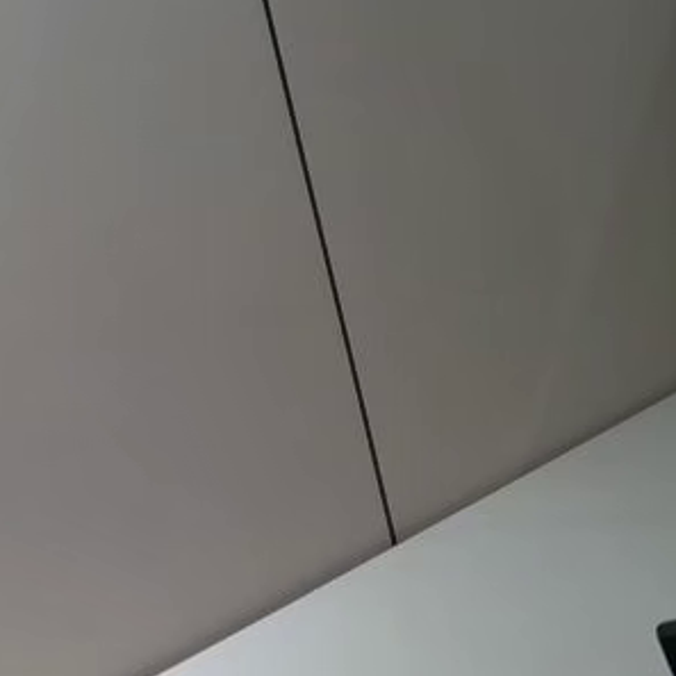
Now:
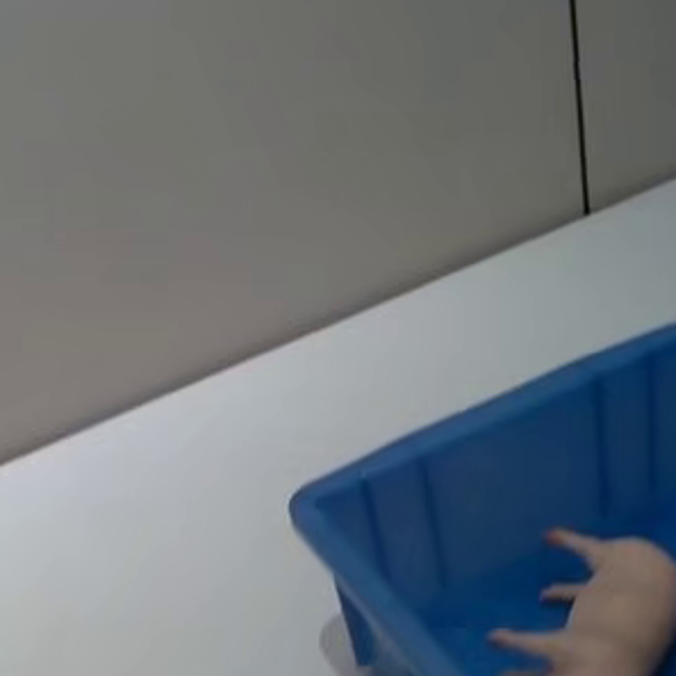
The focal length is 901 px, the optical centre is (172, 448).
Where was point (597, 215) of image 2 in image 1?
[402, 545]
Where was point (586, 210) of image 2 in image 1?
[393, 540]
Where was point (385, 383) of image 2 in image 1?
out of view
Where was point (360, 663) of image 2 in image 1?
out of view
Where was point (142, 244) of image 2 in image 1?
out of view
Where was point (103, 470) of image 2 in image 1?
out of view
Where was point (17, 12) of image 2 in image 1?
out of view
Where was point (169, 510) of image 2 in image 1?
out of view
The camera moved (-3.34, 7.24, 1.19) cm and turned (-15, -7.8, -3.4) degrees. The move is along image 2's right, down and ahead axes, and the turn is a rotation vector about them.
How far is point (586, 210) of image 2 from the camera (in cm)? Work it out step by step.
Match in image 1: (393, 540)
Lens distortion: small
Corrected for the turn = (393, 540) rotated by (15, 7.8, 3.4) degrees = (532, 319)
Disparity in y = 319 - 210 = 109 px
Pixels from centre = 319 - 448 = -129 px
Depth = (focal length * move down - pixels from centre * move ahead) / disparity = (901 * 7.24 - (-129) * 1.19) / 109 = (6523.24 - (-153.51)) / 109 = 6676.75 / 109 = 61.3 cm
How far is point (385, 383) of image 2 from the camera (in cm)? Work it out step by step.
Match in image 1: out of view, so can't triangulate
Estimated depth ~ 48.3 cm
